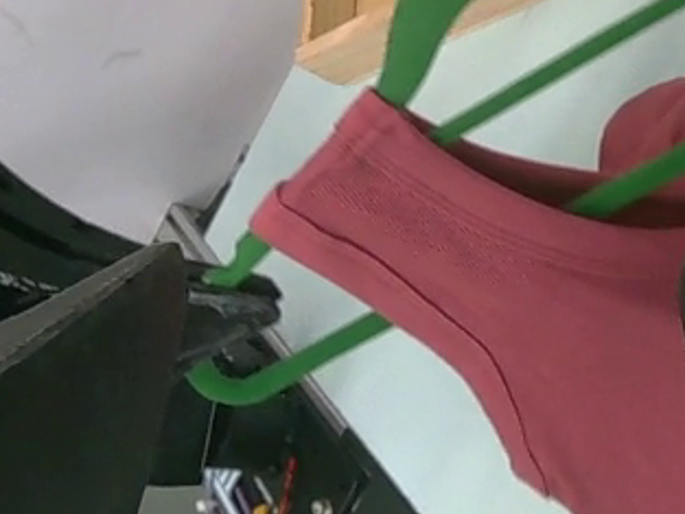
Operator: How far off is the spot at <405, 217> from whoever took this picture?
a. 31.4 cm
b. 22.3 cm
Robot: a
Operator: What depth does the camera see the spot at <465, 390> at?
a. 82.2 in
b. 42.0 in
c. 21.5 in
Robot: c
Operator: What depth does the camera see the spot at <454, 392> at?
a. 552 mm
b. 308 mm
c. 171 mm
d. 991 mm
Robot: a
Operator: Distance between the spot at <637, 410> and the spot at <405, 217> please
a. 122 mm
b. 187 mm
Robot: a
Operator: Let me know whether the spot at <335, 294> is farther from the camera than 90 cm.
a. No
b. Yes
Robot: a
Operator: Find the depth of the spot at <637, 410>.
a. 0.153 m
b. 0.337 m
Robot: b
